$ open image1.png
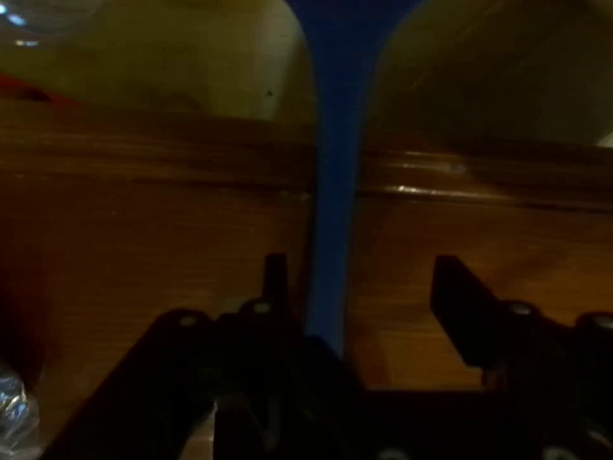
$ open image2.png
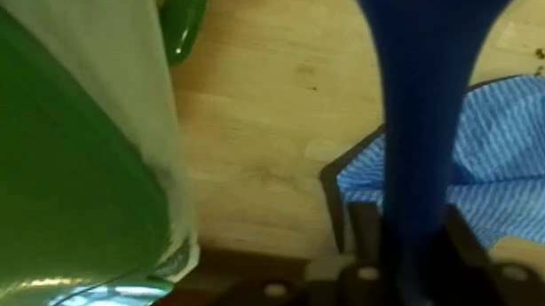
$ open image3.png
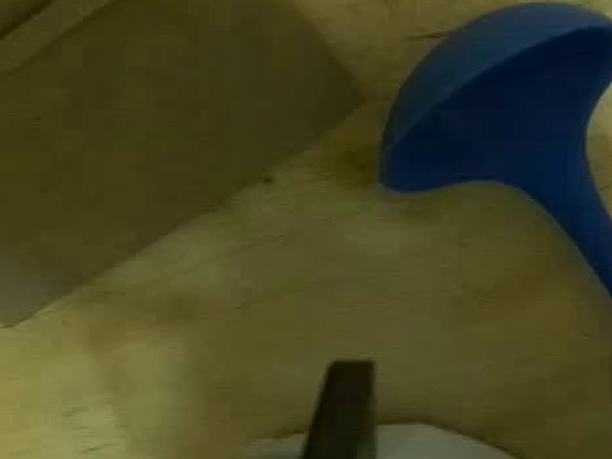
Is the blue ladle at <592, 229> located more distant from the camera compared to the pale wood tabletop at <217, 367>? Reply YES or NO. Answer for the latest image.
NO

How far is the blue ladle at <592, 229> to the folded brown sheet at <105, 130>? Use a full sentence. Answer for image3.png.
The folded brown sheet at <105, 130> lies at a distance from the blue ladle at <592, 229> of about 0.170 m.

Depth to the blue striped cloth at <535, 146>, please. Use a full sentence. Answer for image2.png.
Seen from the camera, the blue striped cloth at <535, 146> lies at a depth of 0.504 m.

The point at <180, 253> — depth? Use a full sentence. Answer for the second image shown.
The point at <180, 253> appears at a camera distance of 0.272 m.

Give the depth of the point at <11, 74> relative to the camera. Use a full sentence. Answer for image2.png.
The distance between the lens and the point at <11, 74> is 0.208 m.

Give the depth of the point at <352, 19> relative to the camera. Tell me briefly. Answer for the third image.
The point at <352, 19> sits 0.318 m from the camera.

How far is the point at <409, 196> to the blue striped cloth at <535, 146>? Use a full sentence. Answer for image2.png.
The estimated distance from the blue striped cloth at <535, 146> to the point at <409, 196> is 0.402 m.

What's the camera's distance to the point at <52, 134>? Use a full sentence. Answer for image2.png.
Relative to the camera, the point at <52, 134> sits at a depth of 0.222 m.

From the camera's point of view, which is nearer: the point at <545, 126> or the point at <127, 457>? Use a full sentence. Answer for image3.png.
Checking the point at <545, 126> against the point at <127, 457>, the one with less depth is the point at <545, 126>.

